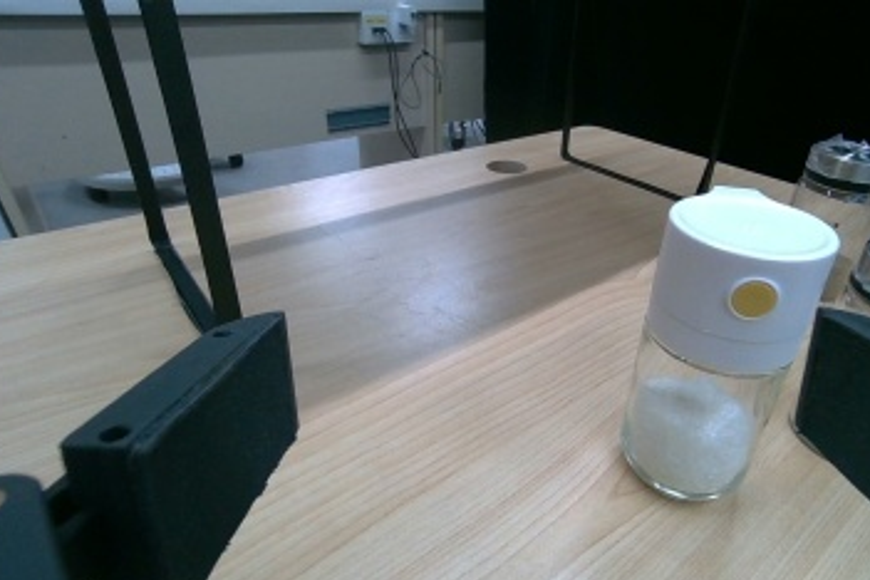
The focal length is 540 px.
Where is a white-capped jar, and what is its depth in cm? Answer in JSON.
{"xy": [749, 251], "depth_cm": 19.0}
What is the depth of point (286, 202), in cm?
58.8
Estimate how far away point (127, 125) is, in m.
0.40
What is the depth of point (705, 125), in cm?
122.0
